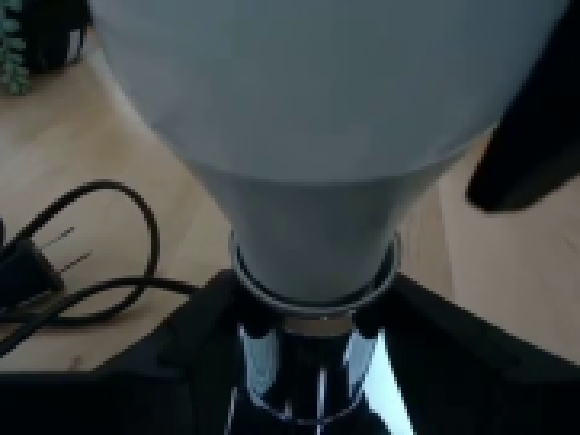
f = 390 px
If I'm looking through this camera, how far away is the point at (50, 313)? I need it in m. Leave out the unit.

0.150

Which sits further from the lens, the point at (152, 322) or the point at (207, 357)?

point at (152, 322)

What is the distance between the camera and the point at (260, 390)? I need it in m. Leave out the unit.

0.112

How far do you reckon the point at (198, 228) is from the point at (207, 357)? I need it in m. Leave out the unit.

0.139

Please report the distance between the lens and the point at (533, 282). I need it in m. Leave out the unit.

0.188

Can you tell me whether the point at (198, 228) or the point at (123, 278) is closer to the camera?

point at (123, 278)

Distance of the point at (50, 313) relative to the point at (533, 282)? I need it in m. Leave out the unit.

0.214

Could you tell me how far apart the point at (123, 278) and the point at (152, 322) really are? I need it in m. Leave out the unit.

0.023

